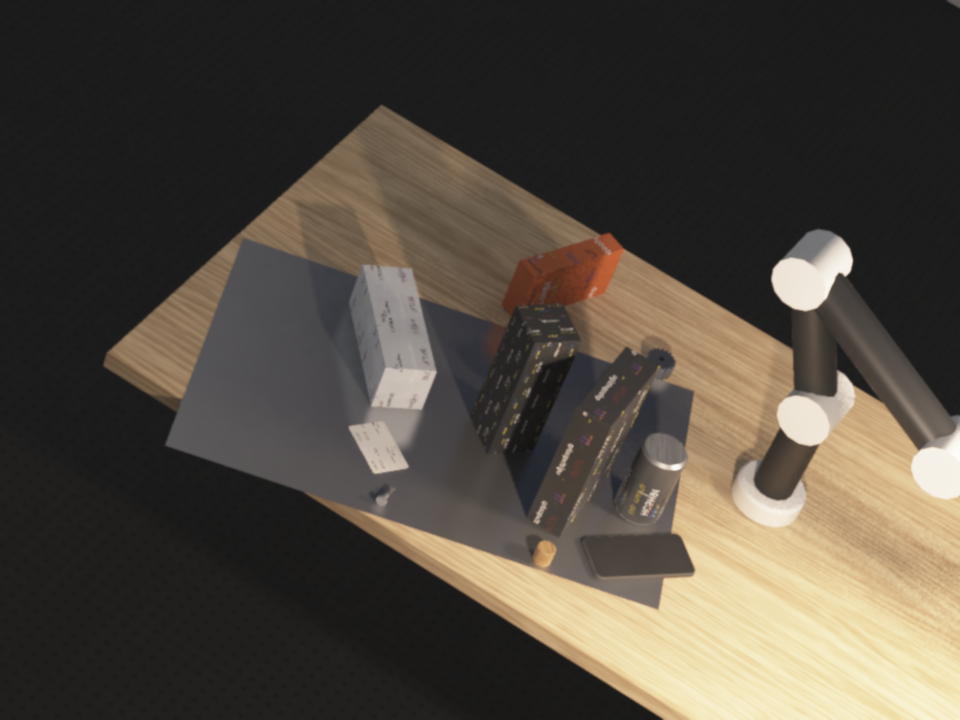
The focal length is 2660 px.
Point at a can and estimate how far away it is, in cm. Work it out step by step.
Pixel: (651, 478)
Edges: (630, 520), (671, 437)
Size in pixels = √((671 - 630)² + (520 - 437)²) = 93 px
True size ≈ 13.0 cm
Distance = focal length × true size / size in pixels = 2660 × 13.0 / 93 = 371.8 cm
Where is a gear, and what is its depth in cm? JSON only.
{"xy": [663, 361], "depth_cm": 384.9}
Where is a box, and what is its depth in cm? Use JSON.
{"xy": [564, 274], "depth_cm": 383.6}
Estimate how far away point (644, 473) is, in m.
3.567
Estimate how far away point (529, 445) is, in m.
3.659
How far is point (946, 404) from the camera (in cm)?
507.8
